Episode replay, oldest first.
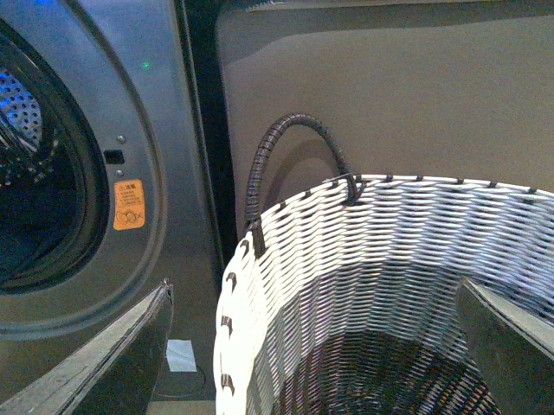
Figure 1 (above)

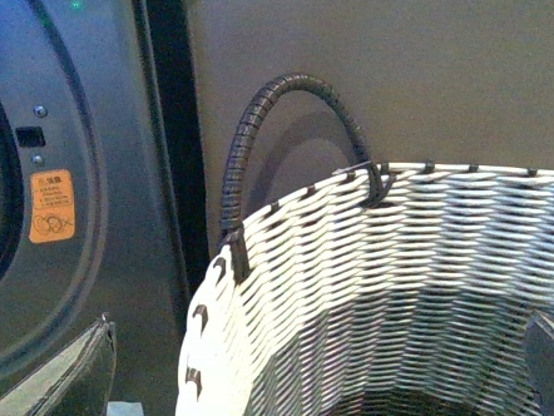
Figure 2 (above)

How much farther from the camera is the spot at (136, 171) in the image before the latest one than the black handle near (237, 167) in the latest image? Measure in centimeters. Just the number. 8.7
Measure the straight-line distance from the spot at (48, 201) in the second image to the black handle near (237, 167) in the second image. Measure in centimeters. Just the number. 18.7
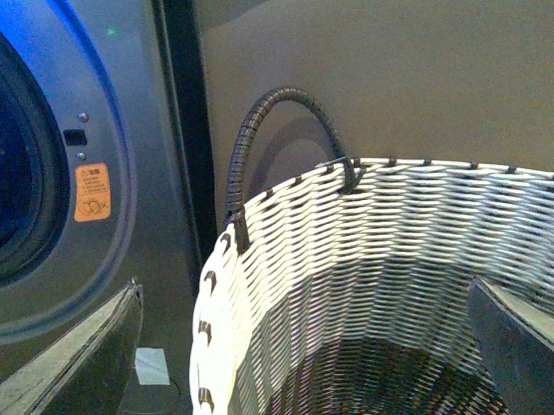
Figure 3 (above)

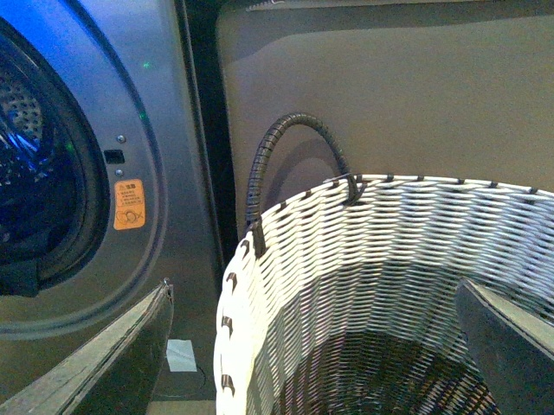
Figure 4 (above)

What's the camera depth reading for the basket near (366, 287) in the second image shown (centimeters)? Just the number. 42.4
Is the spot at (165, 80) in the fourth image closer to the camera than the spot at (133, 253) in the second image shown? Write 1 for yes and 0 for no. 1
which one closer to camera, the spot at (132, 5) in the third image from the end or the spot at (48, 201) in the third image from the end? spot at (132, 5) in the third image from the end
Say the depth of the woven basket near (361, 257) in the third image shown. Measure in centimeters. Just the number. 43.5
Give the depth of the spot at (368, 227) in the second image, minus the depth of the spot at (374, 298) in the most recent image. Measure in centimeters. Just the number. -7.0
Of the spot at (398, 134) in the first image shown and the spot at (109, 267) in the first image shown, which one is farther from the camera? spot at (109, 267) in the first image shown
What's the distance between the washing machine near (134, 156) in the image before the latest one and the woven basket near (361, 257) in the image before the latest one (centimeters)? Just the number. 25.6
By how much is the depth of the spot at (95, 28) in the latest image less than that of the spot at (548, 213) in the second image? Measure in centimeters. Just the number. 10.0
